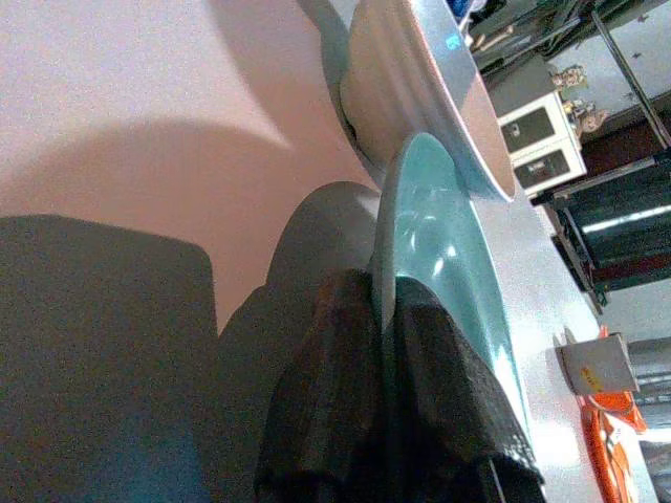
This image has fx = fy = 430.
The spot at 21,177 or the spot at 291,190: which one is farther away from the camera? Answer in a sentence.
I think the spot at 291,190.
Which is farther away in this picture, the spot at 391,326 or the spot at 293,119? Answer in a sentence.
The farther one is the spot at 293,119.
Could you estimate how far the spot at 146,306 is from the camera? Answer in a sentence.
I'd say 9.1cm.
Determine whether the spot at 388,274 is located at a distance greater than 5cm from the camera.
yes
What depth does the camera see the spot at 47,376 at? Tell me briefly.
Somewhere near 7.3cm.
In the actual world, the spot at 293,119 is how far from the spot at 291,190? Answer in a sentence.
That's roughly 3.7cm.
